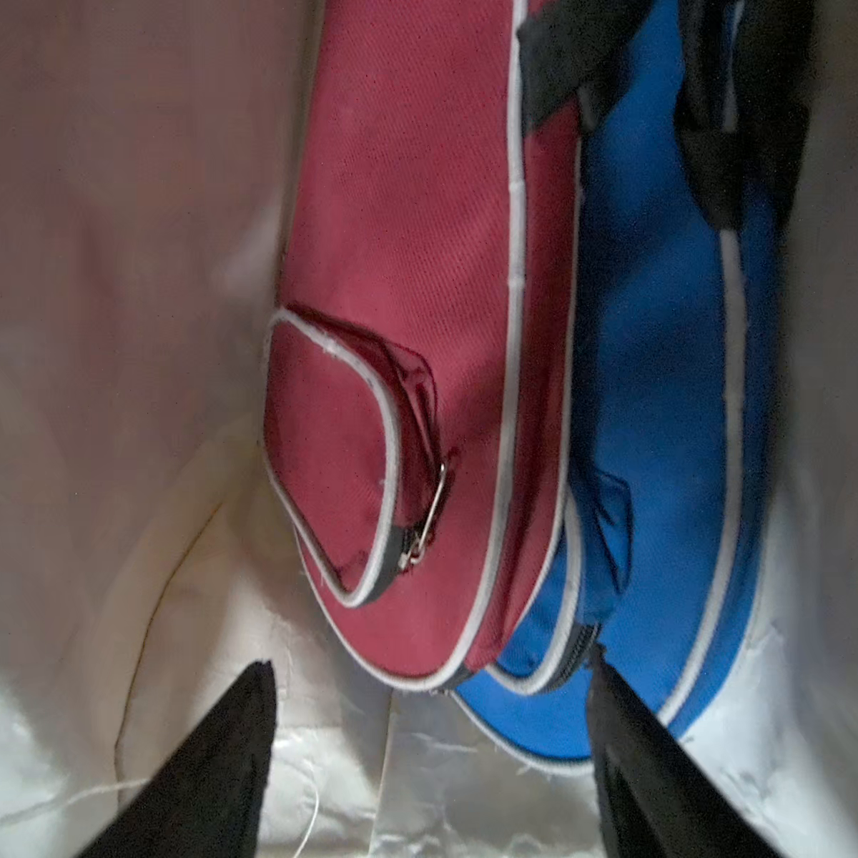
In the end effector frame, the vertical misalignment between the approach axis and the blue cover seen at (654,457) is 2.2 cm up.
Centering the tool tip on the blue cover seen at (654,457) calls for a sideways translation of 5.7 cm right.
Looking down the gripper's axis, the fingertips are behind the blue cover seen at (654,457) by 5.0 cm.
